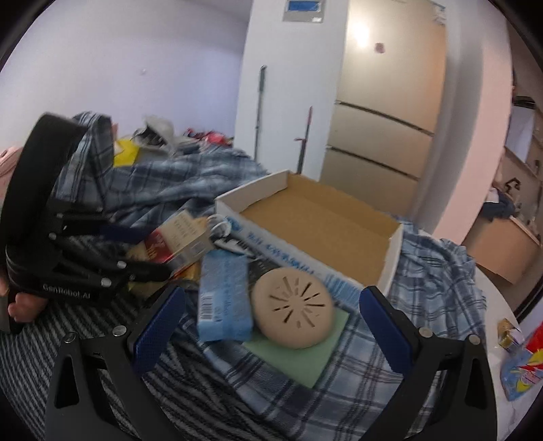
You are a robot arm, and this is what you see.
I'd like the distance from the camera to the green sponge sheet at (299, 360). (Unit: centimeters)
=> 14.4 centimeters.
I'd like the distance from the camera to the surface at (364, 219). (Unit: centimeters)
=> 33.8 centimeters.
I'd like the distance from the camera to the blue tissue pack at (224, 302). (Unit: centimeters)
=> 14.8 centimeters.
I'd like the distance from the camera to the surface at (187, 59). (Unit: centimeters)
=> 198.2 centimeters.
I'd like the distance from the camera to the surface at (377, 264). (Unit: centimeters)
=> 26.9 centimeters.
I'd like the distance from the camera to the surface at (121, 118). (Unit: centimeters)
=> 170.8 centimeters.
